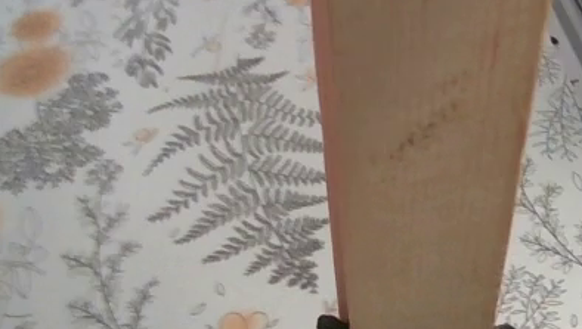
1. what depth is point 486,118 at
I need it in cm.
approx. 6 cm
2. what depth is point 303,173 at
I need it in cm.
approx. 33 cm
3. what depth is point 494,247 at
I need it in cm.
approx. 7 cm
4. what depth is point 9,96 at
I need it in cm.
approx. 39 cm
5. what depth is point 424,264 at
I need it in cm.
approx. 7 cm
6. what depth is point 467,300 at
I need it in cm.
approx. 7 cm
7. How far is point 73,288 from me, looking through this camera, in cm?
approx. 31 cm
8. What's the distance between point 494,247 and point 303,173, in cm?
approx. 26 cm
